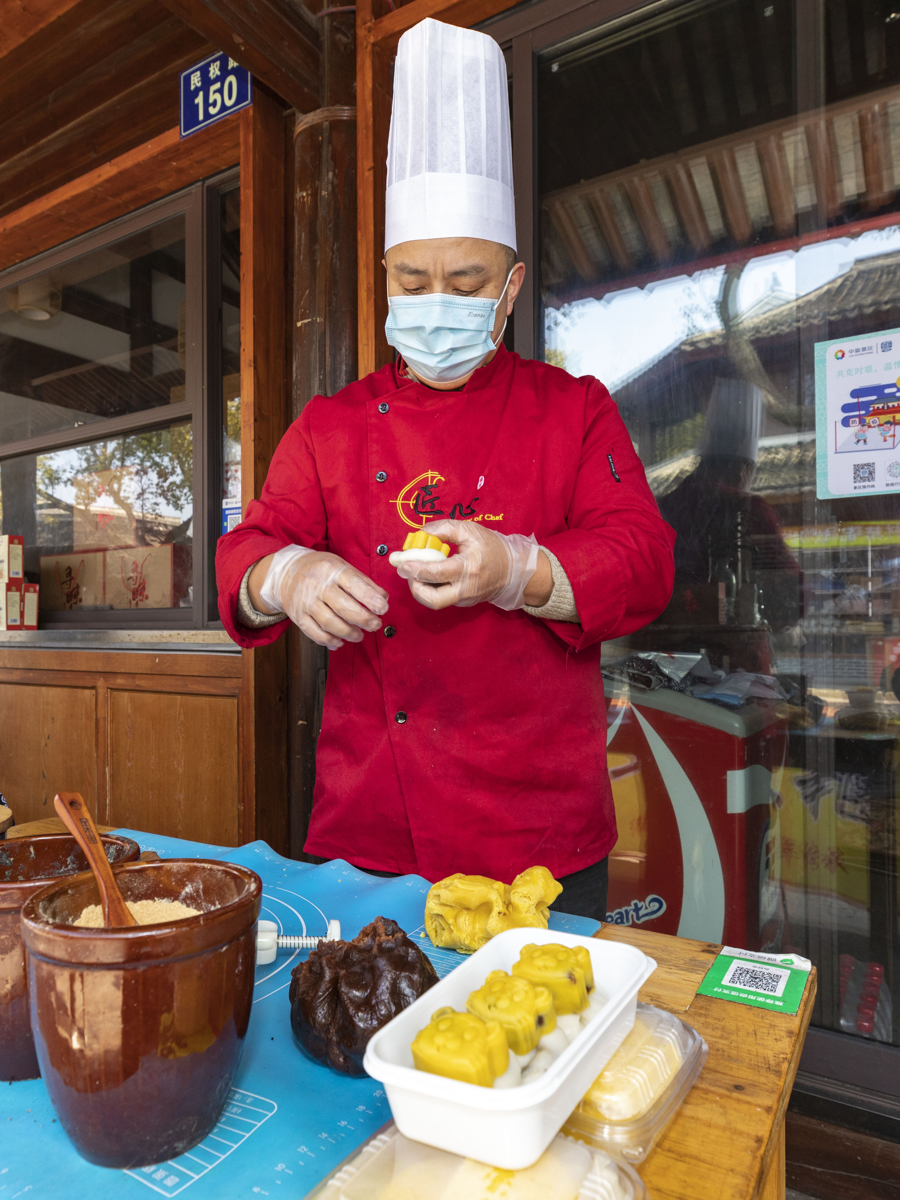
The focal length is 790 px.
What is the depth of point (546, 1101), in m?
0.49
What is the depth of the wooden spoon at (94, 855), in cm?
58.8
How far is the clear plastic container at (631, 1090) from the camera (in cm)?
58.9
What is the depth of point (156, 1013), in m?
0.53
